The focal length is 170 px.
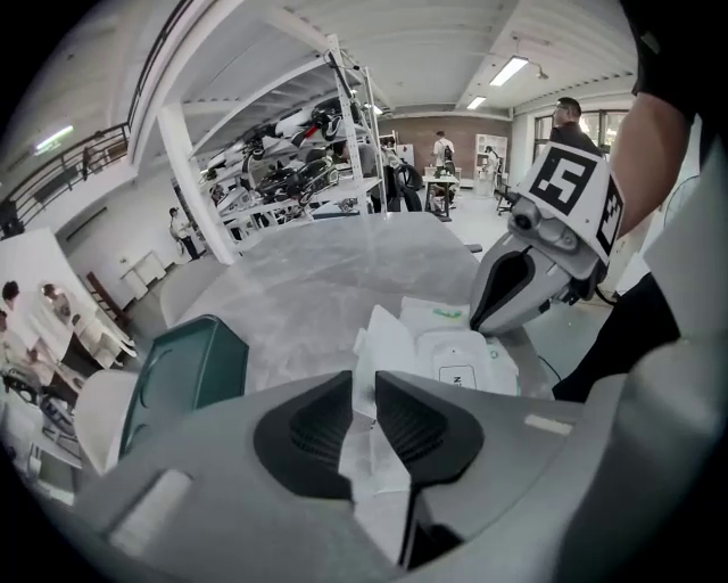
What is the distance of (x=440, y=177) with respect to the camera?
273.7 cm

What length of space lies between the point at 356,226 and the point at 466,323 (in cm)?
45.9

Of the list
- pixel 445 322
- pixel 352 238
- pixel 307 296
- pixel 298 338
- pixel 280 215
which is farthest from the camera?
pixel 280 215

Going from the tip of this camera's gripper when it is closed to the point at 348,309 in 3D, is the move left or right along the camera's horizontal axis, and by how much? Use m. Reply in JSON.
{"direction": "left", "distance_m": 0.031}

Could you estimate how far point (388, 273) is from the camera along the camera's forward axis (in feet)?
1.049

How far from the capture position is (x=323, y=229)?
56.7cm

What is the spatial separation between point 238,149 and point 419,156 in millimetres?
5438

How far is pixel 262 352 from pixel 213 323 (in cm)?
8.1

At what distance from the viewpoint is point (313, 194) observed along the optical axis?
117.4 centimetres

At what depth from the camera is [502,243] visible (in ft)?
0.516

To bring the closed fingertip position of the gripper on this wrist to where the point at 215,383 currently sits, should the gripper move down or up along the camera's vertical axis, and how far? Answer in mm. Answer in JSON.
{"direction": "down", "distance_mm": 51}

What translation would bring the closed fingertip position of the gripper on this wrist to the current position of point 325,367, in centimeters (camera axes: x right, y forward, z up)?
(-5.5, 8.9, -4.5)

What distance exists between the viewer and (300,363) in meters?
0.207

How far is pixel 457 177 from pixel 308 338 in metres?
6.714

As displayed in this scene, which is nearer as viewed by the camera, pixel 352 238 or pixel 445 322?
pixel 445 322

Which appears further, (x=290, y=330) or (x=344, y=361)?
(x=290, y=330)

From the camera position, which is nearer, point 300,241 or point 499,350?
point 499,350

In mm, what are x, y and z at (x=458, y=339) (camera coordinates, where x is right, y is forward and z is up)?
(96, 155, -52)

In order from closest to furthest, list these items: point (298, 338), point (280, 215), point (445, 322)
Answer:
point (445, 322)
point (298, 338)
point (280, 215)

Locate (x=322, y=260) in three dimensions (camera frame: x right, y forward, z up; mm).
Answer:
(-98, 400, 66)

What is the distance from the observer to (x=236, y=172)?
3.836ft

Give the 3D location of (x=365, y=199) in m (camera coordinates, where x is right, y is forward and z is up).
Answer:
(0.016, 1.086, 0.595)

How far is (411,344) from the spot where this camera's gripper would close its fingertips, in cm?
6.6

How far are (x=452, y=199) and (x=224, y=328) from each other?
14.692 feet

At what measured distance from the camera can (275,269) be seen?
0.410 meters

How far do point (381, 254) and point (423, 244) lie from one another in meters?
0.105

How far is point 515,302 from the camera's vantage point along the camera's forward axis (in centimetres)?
12.7
